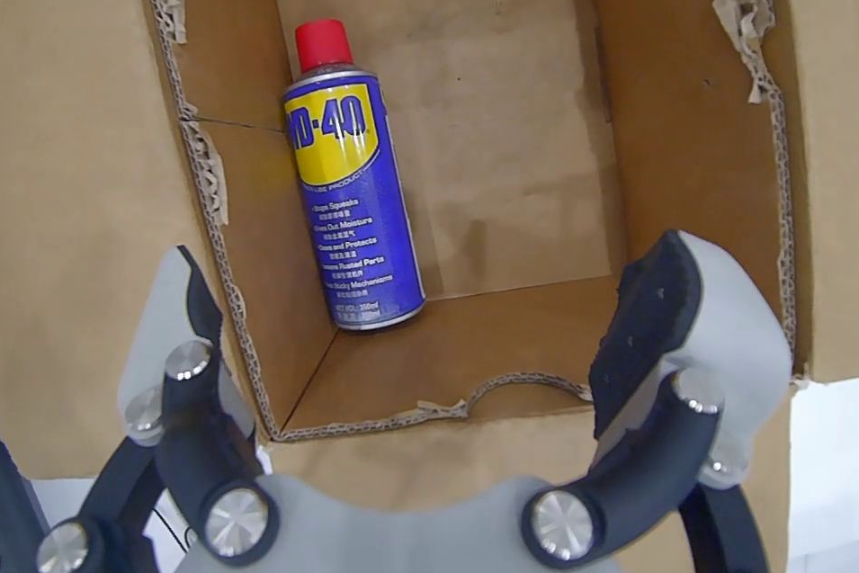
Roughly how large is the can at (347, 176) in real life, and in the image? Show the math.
True span ≈ 19.3 cm
Opposite edges: (315, 21), (380, 329)
Span in the image = √((380 - 315)² + (329 - 21)²) = 315 px
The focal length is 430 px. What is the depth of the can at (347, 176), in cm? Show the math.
Depth = focal length × true span / span in the image = 430 × 19.3 / 315 = 26.3 cm
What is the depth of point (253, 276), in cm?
19.9
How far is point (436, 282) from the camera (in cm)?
32.8
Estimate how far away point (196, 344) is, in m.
0.086
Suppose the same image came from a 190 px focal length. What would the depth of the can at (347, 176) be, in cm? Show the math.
Depth = focal length × true span / span in the image = 190 × 19.3 / 315 = 11.6 cm
